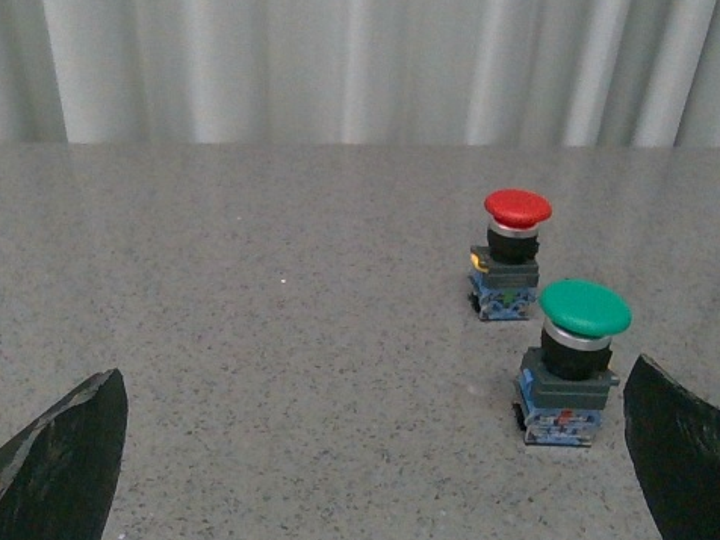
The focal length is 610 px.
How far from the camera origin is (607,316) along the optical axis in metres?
0.262

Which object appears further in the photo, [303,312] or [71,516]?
[303,312]

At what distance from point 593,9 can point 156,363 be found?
1.833 feet

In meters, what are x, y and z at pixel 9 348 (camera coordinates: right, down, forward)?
(-0.203, 0.046, 0.334)

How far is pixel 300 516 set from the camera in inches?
9.97

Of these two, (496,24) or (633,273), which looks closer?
(633,273)

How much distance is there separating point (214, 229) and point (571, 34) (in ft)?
1.433

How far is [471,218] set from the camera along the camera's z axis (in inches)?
20.25

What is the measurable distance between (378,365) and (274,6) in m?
0.423

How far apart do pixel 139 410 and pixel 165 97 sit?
0.435m

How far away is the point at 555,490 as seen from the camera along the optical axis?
10.85 inches

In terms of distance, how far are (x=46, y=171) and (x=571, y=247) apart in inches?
19.08

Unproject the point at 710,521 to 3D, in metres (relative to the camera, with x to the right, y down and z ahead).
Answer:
(0.047, 0.034, 0.085)

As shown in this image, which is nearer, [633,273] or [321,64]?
[633,273]

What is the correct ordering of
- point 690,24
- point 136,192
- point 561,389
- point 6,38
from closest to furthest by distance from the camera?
point 561,389 < point 136,192 < point 6,38 < point 690,24

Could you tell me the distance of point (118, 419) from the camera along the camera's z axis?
93mm

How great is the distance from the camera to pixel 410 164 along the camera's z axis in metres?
0.626

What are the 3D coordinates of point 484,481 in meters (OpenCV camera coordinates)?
(0.055, 0.094, 0.276)

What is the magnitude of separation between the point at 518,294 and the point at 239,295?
0.176m

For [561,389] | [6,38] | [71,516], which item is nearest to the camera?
[71,516]

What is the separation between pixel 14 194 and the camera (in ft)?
1.695

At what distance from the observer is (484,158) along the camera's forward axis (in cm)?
64.8

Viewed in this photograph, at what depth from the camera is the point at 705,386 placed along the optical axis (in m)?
0.346
